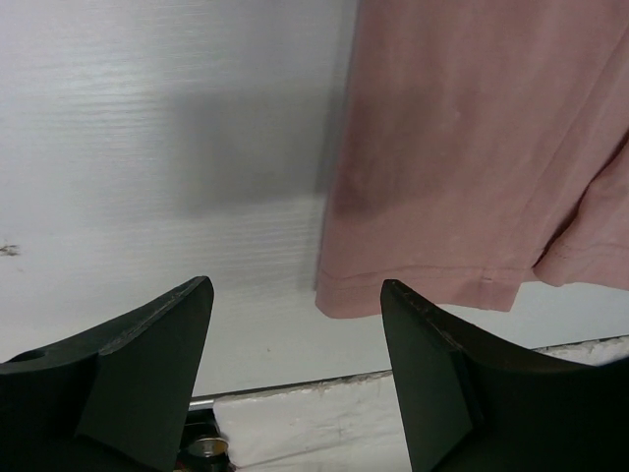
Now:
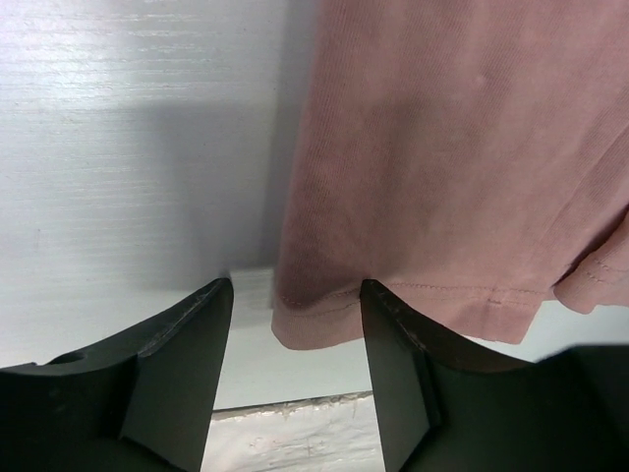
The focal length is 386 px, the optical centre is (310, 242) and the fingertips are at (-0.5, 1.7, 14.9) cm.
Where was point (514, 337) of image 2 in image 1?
[504, 306]
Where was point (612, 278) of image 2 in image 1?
[575, 256]
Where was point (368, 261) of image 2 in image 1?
[387, 247]
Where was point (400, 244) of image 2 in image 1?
[410, 232]
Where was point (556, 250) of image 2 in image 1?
[528, 234]
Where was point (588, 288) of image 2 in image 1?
[557, 265]
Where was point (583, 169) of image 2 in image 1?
[539, 171]
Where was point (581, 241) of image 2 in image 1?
[545, 226]
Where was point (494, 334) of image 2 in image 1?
[488, 304]
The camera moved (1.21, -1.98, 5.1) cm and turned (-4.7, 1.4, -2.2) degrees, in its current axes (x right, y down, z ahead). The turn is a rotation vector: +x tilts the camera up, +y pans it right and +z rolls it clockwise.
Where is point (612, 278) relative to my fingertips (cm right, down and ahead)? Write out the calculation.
In image 1: (575, 256)
Lens distortion: small
Corrected for the turn = (575, 256) rotated by (4.7, -1.4, 2.2) degrees = (561, 234)
Disparity in x = 561 − 612 = -51 px
Pixels from centre = 561 − 310 = 251 px
Depth = (focal length × move right − pixels from centre × move ahead) ÷ disparity = (386 × 1.21 − 251 × 5.1) ÷ (-51) = (467.06 − 1280.1) ÷ (-51) = -813.04 ÷ (-51) = 15.9 cm
Right of the camera ≈ 12.7 cm
Down from the camera ≈ 1.5 cm
Offset = (right, down, depth) − fingertips = (12.7, 1.5, 15.9) − (-0.5, 1.7, 14.9) = (13.2, -0.2, 1.0) cm
Would the fingertips close on that exact spot? no
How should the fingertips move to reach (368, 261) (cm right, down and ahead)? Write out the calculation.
In image 1: (387, 247)
Lens distortion: small
Corrected for the turn = (387, 247) rotated by (4.7, -1.4, 2.2) degrees = (378, 218)
Disparity in y = 218 − 261 = -43 px
Pixels from centre = 218 − 242 = -24 px
Depth = (focal length × move down − pixels from centre × move ahead) ÷ disparity = (386 × (-1.98) − (-24) × 5.1) ÷ (-43) = (-764.28 − (-122.4)) ÷ (-43) = -641.88 ÷ (-43) = 14.9 cm
Right of the camera = (x − centre x) × depth ÷ focal length = (368 − 310) × 14.9 ÷ 386 = 2.2 cm
Down from the camera = (y − centre y) × depth ÷ focal length = (261 − 242) × 14.9 ÷ 386 = 0.7 cm
Offset = (right, down, depth) − fingertips = (2.2, 0.7, 14.9) − (-0.5, 1.7, 14.9) = (2.7, -1.0, 0.0) cm
Would the fingertips close on that exact spot? maybe
